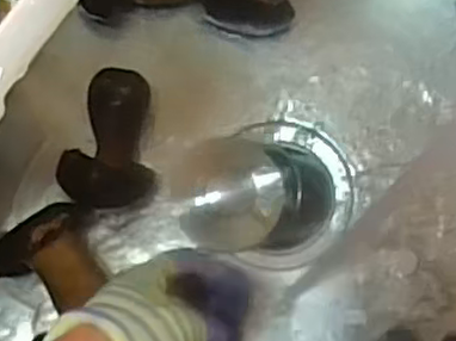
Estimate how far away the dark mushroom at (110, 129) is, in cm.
60.5
